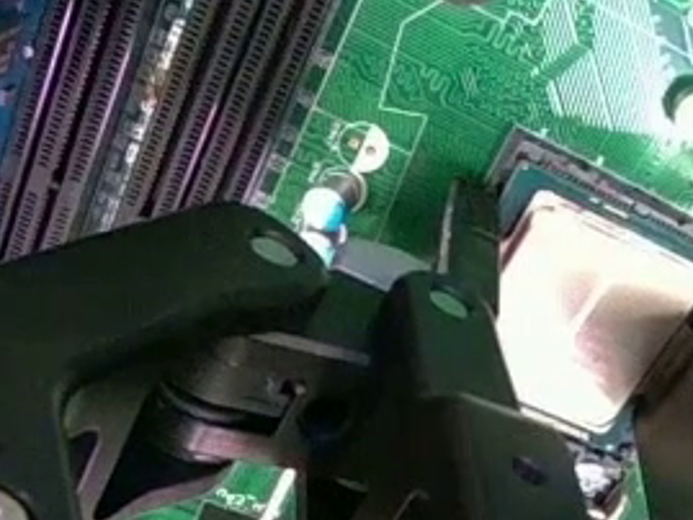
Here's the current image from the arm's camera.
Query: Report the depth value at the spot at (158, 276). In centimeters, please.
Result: 10.0
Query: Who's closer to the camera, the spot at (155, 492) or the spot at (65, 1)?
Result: spot at (155, 492)
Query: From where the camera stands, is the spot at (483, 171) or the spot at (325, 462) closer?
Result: spot at (325, 462)
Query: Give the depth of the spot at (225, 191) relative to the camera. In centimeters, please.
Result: 15.2
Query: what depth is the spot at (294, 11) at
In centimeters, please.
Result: 14.0
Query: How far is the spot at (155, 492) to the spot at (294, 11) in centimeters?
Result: 6.7
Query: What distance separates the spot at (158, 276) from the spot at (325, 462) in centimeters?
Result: 2.7
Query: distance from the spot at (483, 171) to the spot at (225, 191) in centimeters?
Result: 3.7
